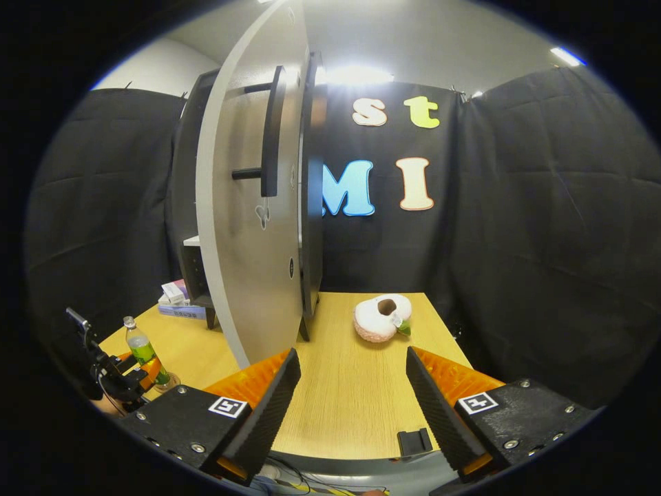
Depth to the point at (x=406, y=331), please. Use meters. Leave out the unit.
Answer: 0.616
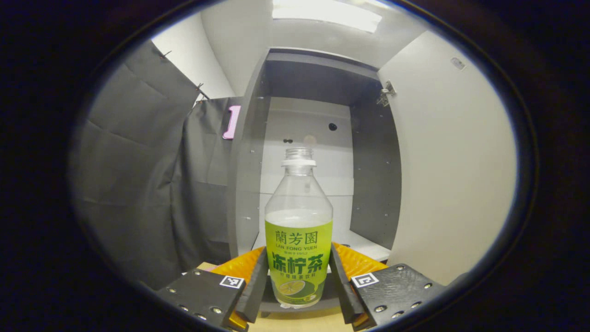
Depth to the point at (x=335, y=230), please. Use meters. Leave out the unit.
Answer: 0.534
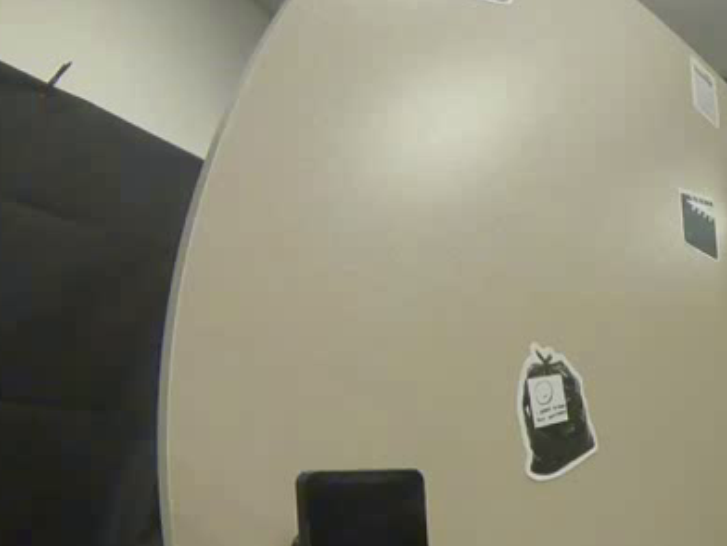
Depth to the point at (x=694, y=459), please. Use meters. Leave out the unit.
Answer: 0.232
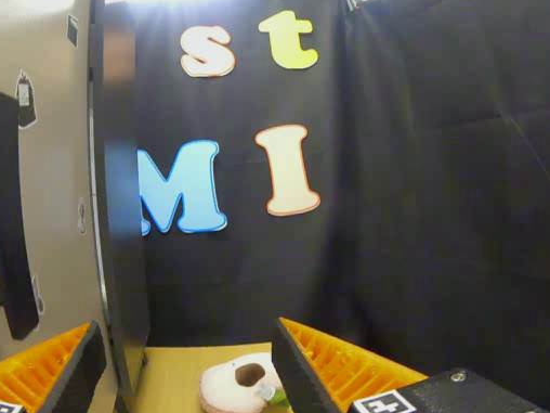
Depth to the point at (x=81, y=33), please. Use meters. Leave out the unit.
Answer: 0.335
